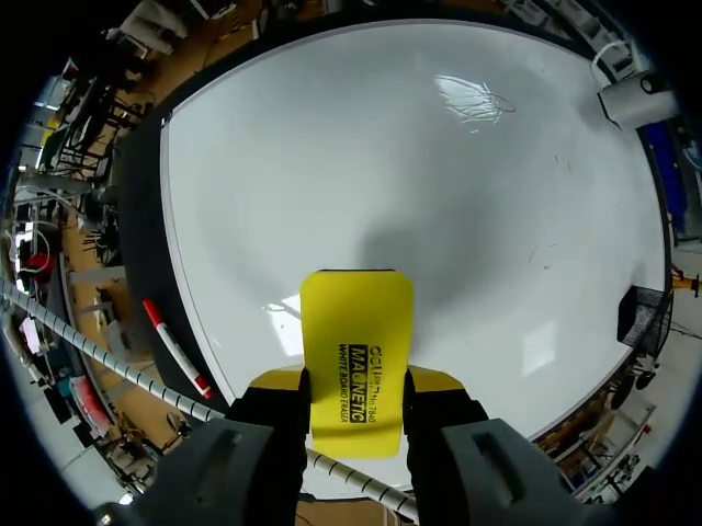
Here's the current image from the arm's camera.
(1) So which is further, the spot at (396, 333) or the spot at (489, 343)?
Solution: From the camera's viewpoint, the farther of the spot at (396, 333) and the spot at (489, 343) is the spot at (489, 343).
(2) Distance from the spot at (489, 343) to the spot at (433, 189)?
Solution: Going straight from the spot at (433, 189) to the spot at (489, 343) covers 14.7 cm.
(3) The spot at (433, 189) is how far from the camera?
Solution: From the viewpoint of this photo, the spot at (433, 189) is 17.3 cm away.
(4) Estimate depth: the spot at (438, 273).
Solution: Seen from the camera, the spot at (438, 273) lies at a depth of 17.8 cm.
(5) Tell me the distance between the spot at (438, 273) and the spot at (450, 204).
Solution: The spot at (438, 273) and the spot at (450, 204) sit about 5.8 cm from each other.
